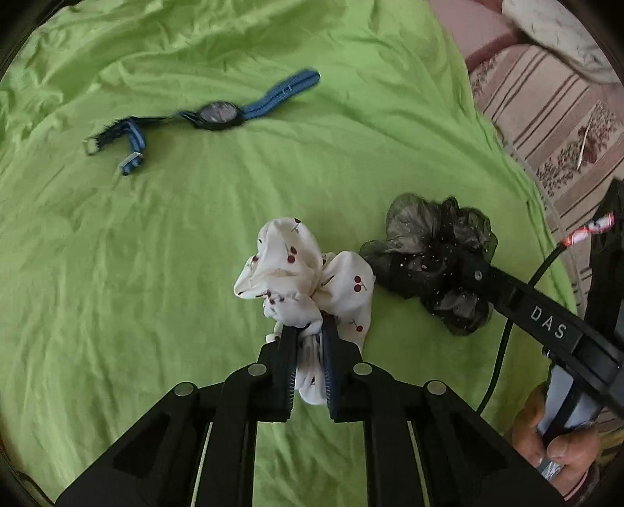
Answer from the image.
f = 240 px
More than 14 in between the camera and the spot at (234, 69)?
No.
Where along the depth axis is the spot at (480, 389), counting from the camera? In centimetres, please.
13.2 cm.
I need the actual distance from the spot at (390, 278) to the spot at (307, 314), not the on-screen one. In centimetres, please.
6.1 cm.
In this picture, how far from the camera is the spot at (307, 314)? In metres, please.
0.101 m.
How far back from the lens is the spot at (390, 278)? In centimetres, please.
13.6 cm.
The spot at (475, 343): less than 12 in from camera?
Yes.
